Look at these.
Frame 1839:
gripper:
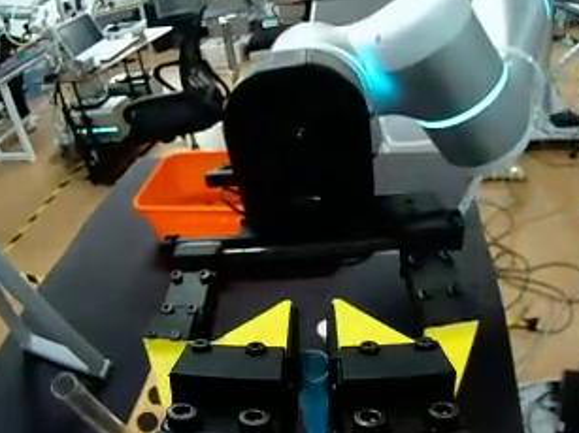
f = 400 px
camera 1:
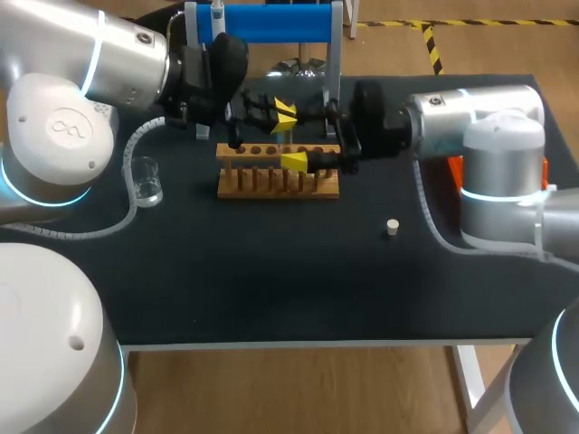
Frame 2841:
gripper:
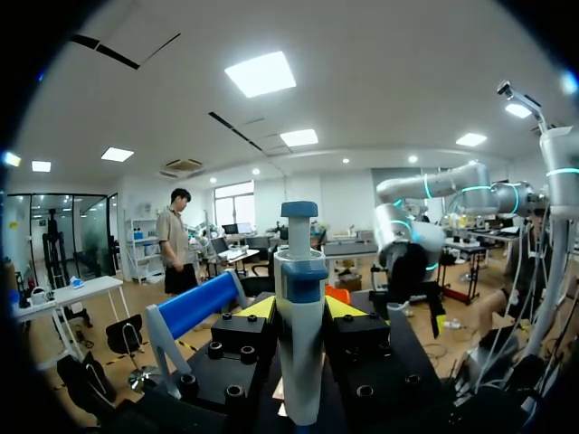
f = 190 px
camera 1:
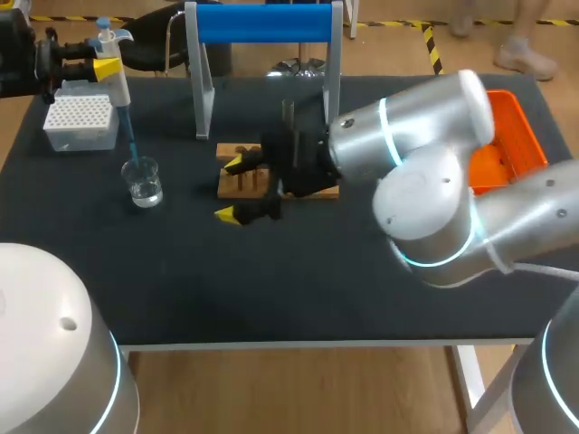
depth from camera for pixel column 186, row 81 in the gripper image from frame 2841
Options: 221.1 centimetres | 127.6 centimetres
127.6 centimetres
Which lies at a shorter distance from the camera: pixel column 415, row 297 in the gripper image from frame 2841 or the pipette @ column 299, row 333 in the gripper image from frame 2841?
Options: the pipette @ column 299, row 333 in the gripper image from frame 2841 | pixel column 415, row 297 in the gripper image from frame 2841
the pipette @ column 299, row 333 in the gripper image from frame 2841
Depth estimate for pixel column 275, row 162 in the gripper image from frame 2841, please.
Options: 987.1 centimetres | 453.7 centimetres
453.7 centimetres
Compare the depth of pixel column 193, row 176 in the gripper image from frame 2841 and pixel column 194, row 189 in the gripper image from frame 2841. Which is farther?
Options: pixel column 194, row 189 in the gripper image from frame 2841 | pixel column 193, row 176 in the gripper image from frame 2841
pixel column 194, row 189 in the gripper image from frame 2841
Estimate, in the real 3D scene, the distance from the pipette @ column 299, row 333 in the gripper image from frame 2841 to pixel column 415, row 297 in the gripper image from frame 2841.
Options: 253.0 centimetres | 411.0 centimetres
253.0 centimetres
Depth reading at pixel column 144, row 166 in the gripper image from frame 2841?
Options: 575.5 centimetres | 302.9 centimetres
302.9 centimetres
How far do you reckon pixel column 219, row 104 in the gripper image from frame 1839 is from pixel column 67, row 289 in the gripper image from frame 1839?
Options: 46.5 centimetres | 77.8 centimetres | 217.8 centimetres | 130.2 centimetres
130.2 centimetres
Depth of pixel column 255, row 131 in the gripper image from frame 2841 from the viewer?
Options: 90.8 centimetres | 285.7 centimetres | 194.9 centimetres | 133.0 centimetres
285.7 centimetres
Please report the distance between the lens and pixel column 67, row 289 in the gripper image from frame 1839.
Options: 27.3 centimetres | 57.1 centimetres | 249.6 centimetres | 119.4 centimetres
57.1 centimetres
